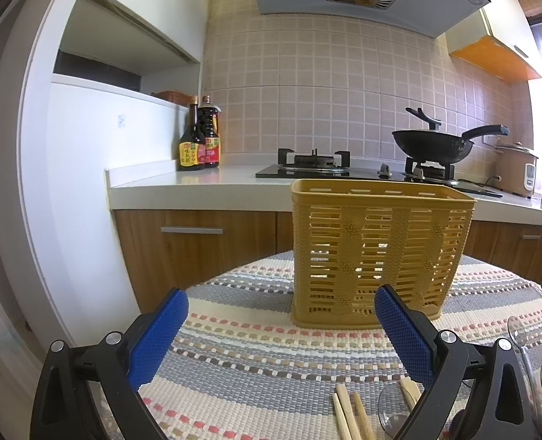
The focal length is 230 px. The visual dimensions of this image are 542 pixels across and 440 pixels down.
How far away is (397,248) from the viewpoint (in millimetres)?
186

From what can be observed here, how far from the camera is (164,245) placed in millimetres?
487

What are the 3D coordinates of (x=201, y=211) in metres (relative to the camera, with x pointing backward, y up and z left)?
(-0.447, 0.017, 0.138)

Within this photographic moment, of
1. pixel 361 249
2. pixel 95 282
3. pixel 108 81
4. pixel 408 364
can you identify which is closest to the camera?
pixel 408 364

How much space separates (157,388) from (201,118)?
2.844ft

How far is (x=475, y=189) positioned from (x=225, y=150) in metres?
0.981

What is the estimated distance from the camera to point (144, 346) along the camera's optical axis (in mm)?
65

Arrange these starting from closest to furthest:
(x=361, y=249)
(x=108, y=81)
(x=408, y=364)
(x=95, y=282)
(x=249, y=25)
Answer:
(x=408, y=364) → (x=361, y=249) → (x=95, y=282) → (x=108, y=81) → (x=249, y=25)

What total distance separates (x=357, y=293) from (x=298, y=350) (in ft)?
0.269

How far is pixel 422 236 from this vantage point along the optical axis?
0.588ft

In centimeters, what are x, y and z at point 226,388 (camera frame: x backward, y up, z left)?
(-15.9, -14.4, 4.0)

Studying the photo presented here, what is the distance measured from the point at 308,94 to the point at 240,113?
306mm

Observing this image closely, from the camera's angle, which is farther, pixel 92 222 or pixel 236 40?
pixel 236 40

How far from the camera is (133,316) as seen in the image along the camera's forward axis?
1.746 feet

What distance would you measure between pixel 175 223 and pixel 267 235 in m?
0.197

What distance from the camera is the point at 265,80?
0.891 meters

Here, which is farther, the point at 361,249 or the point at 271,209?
the point at 271,209

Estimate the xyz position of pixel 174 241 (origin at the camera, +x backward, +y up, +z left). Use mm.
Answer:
(-479, -47, 211)

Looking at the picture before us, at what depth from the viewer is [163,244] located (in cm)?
48.6

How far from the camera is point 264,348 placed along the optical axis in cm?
20.6

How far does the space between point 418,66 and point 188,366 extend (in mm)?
1318

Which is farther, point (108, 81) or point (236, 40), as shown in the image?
point (236, 40)

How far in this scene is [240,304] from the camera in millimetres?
275
